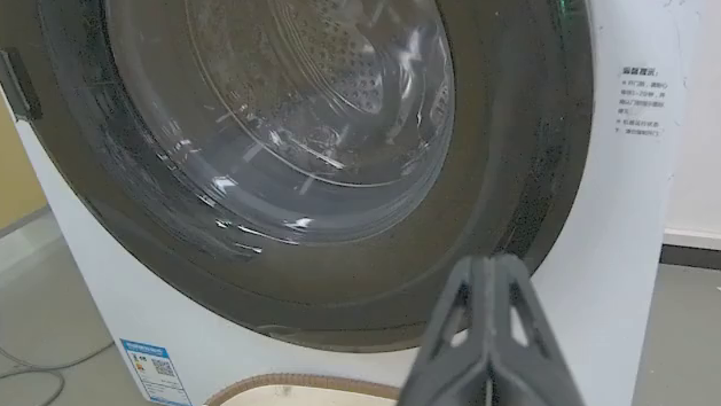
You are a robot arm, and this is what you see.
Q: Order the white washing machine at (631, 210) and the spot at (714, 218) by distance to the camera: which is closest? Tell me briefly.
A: Closer: the white washing machine at (631, 210)
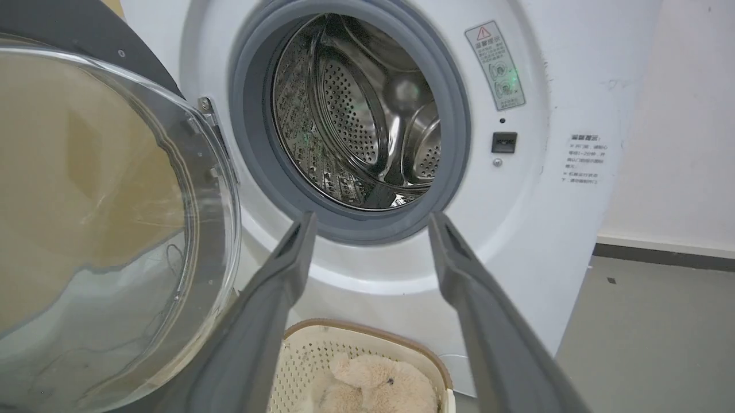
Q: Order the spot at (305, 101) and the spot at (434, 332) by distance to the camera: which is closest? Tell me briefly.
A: Closer: the spot at (434, 332)
